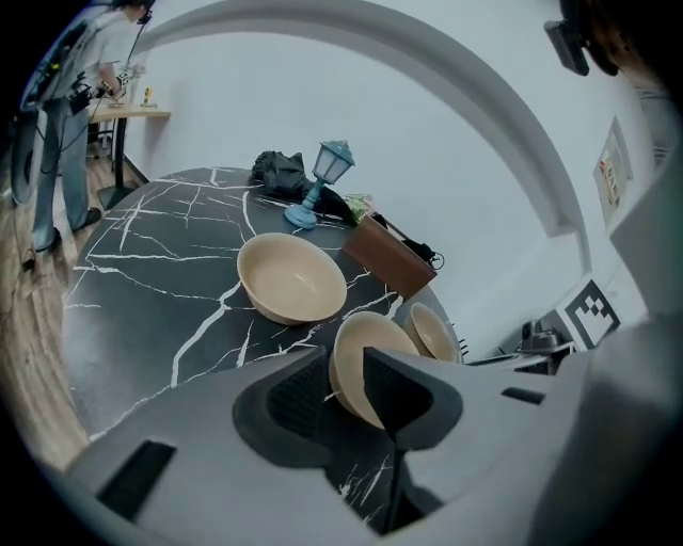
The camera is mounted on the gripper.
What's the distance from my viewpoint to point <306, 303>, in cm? 19 centimeters.
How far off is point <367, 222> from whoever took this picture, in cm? 31 centimeters.
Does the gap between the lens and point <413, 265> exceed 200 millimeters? Yep.
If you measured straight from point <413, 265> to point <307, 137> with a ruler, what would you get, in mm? 648 millimeters.
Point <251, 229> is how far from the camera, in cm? 23 centimeters.
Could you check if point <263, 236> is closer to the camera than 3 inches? Nope.
